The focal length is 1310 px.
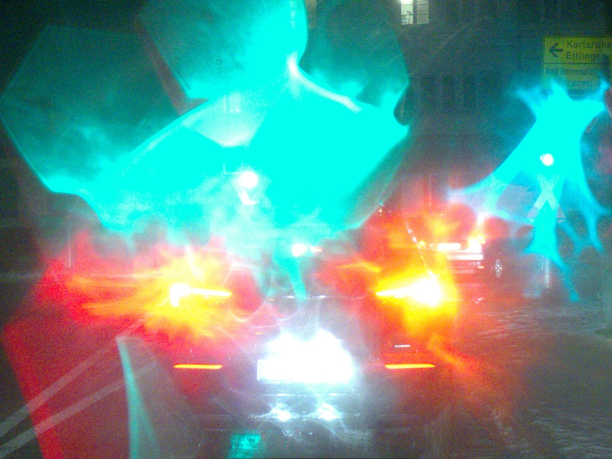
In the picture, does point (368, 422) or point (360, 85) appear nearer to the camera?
point (368, 422)

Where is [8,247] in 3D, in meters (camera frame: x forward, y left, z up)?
(48.03, 10.86, -0.66)

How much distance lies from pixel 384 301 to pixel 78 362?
23.6 ft

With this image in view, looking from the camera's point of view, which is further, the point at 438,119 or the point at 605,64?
the point at 438,119

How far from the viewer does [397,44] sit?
48.1m

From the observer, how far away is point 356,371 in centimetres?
721

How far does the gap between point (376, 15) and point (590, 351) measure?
35.7 metres

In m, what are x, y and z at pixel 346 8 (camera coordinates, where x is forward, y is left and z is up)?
(48.38, -1.51, 8.12)

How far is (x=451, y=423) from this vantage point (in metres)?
7.35

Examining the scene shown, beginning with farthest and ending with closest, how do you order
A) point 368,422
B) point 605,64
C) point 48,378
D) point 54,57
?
point 54,57
point 605,64
point 48,378
point 368,422

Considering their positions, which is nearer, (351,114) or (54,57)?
(351,114)

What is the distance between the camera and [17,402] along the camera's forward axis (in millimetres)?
11099

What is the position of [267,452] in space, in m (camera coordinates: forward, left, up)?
(7.19, 0.21, -1.21)

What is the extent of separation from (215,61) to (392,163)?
25.5 feet

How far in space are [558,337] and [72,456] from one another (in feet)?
26.8

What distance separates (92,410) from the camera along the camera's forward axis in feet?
34.2

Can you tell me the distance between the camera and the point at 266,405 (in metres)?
7.22

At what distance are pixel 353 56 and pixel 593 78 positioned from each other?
78.0 ft

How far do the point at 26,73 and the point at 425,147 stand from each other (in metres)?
28.7

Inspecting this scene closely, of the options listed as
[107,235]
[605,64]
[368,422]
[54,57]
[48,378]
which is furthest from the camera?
[54,57]

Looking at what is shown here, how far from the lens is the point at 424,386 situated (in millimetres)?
7284

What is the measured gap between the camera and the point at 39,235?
47845 millimetres

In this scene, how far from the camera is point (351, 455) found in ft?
23.5
